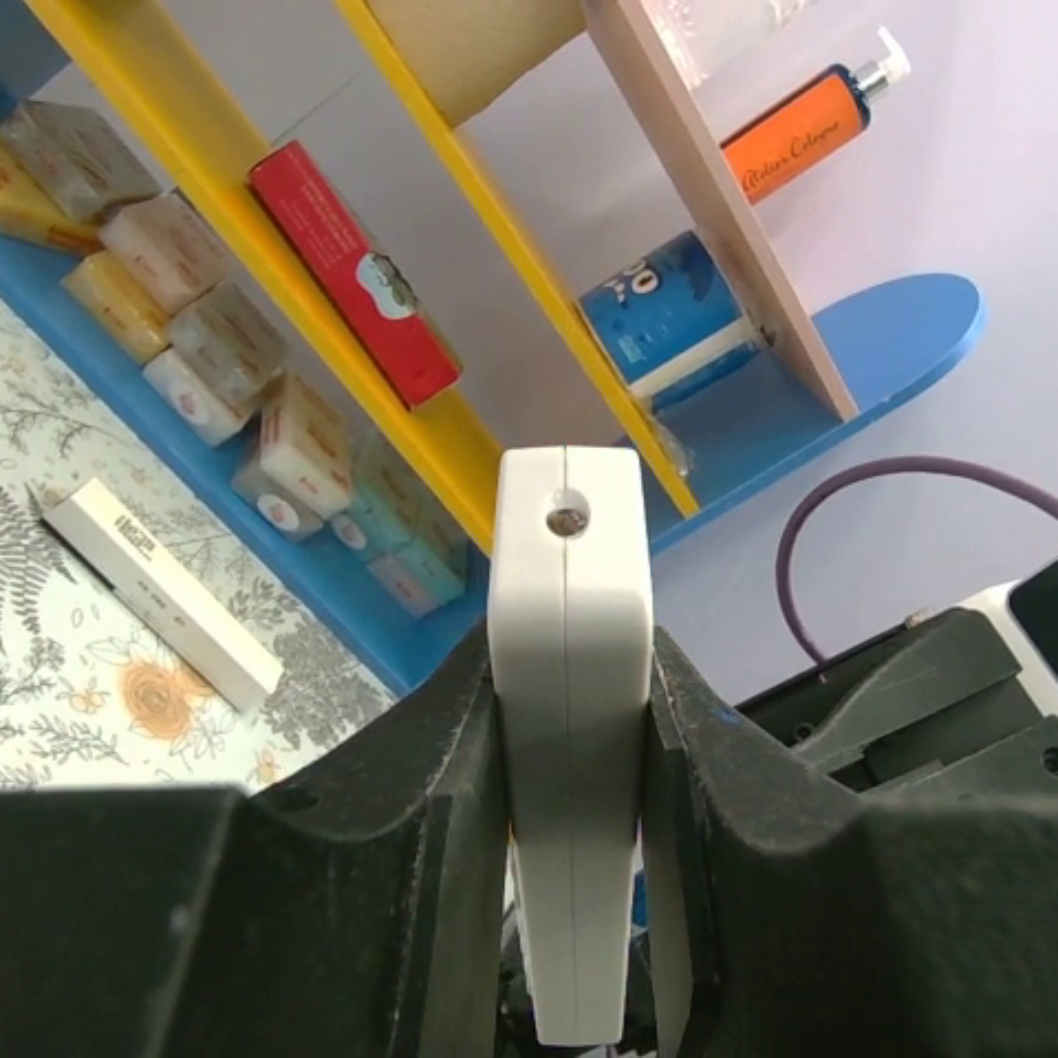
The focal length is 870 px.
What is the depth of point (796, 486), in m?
0.782
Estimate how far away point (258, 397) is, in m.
0.622
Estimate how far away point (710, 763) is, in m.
0.085
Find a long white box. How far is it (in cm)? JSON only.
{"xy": [157, 591], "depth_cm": 46.1}
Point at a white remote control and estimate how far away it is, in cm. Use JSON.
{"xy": [569, 728], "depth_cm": 10.8}
